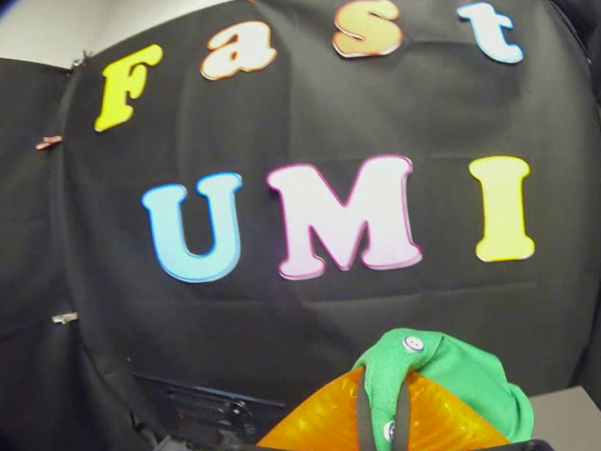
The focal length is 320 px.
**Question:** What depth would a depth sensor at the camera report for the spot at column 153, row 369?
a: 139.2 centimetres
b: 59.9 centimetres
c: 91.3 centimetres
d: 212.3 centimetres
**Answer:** c

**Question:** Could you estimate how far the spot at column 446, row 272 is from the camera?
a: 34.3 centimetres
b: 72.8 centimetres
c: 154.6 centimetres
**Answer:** b

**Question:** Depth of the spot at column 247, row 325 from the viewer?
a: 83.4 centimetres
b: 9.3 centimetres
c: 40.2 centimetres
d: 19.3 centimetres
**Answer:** a

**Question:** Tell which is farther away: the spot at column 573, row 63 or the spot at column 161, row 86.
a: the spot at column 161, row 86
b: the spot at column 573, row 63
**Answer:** a

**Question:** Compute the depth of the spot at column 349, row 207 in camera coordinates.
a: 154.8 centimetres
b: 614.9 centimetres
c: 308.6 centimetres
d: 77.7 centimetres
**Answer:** d

